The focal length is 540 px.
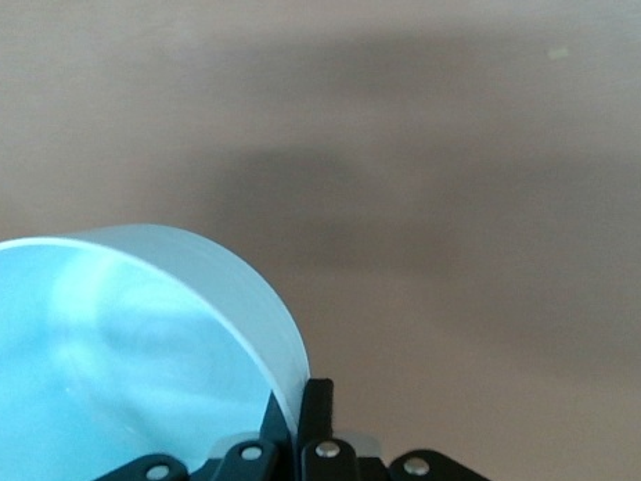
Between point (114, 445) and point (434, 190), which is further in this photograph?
point (434, 190)

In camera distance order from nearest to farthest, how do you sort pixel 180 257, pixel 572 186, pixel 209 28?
pixel 180 257, pixel 572 186, pixel 209 28

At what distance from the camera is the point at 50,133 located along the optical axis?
14.39 inches

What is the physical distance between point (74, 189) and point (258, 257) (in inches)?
5.70

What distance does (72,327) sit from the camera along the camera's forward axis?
191 mm

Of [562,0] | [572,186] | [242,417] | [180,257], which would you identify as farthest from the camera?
[572,186]

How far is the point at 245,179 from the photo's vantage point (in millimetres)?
322

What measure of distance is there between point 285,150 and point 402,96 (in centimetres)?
7.4

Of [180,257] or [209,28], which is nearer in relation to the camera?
[180,257]

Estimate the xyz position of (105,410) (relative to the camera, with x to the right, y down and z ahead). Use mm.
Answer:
(-77, 61, 199)

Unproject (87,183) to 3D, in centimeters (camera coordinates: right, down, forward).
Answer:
(-15.8, -3.9, 36.8)

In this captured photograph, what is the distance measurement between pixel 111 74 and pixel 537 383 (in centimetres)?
31.2

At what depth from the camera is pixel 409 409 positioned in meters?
0.332

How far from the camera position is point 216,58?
30.3 cm

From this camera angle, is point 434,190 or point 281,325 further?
point 434,190

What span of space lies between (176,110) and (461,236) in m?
0.184

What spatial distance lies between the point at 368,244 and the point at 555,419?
14.2 cm

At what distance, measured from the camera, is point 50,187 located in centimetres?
38.2

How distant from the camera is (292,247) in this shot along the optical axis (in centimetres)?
32.5

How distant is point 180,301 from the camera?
7.19 inches

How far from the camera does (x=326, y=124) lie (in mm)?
291

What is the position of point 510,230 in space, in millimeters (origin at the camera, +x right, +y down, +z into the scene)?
(98, -5, 273)

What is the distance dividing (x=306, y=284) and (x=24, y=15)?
251mm
